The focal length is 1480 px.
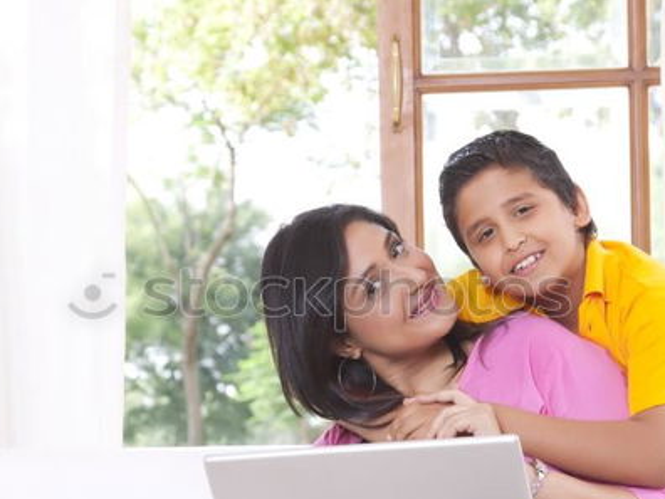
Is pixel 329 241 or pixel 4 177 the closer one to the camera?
pixel 329 241

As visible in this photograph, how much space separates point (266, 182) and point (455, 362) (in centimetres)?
465

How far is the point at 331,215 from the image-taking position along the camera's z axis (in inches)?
72.6

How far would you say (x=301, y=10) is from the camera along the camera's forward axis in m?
6.38

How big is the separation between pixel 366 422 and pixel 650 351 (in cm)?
36

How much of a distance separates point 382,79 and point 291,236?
4.49 feet

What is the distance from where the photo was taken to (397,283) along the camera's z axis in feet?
5.95

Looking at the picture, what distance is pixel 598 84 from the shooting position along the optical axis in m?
3.16

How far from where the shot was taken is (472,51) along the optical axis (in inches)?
125

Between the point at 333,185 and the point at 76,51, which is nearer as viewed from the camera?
the point at 76,51

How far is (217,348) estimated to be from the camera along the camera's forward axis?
670 cm

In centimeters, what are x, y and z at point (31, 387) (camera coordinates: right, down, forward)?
(-63, 29, 306)

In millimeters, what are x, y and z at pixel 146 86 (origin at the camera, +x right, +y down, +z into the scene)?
(-815, -715, 6517)

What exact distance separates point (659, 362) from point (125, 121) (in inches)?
65.7

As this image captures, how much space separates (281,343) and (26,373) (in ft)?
4.38

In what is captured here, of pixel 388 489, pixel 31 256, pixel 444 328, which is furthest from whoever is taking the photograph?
pixel 31 256

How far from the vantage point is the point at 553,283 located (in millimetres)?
1898

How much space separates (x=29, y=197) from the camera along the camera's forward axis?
3088 millimetres

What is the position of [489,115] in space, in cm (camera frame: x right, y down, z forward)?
(34, -29, 319)

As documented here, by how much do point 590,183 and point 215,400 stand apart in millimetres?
3807

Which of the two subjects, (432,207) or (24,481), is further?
(432,207)

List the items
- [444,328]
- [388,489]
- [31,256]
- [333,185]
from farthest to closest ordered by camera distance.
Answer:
1. [333,185]
2. [31,256]
3. [444,328]
4. [388,489]

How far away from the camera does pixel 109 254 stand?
3079 millimetres
